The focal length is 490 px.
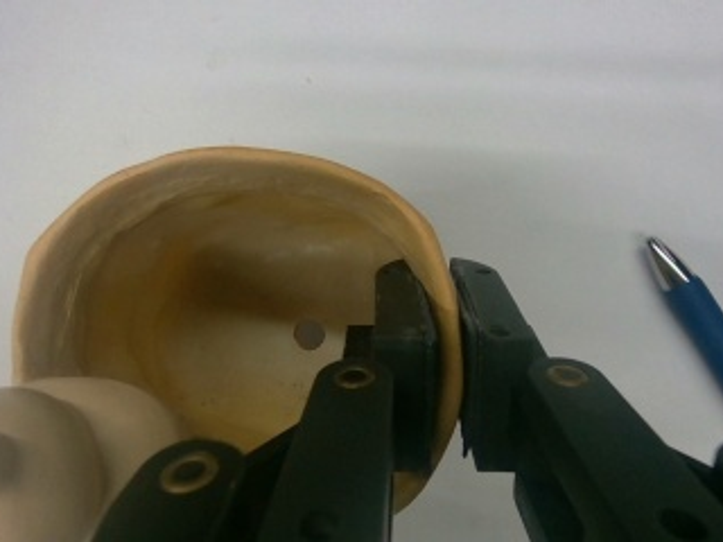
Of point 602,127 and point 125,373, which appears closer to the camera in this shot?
point 125,373

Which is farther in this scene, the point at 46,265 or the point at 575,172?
the point at 575,172

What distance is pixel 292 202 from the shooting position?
0.393 ft

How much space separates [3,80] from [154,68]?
0.08 meters

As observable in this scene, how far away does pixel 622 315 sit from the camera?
150 millimetres

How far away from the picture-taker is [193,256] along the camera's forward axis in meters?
0.13

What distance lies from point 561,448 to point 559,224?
0.11 metres

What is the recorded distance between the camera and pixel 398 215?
0.318 ft

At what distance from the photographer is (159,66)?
0.21 metres

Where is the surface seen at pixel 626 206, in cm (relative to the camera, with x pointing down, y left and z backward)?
(-2.1, -8.7, -15.4)

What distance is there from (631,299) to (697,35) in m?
0.09

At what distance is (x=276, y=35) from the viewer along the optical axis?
198 mm

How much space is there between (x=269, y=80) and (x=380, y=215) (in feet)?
0.39

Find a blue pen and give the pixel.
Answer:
[717, 344]

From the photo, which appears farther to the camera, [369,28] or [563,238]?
[369,28]

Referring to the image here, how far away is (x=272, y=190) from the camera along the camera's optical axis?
0.370 feet

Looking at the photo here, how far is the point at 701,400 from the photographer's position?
141mm

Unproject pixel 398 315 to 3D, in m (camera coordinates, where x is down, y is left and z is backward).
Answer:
(0.008, -0.007, -0.086)
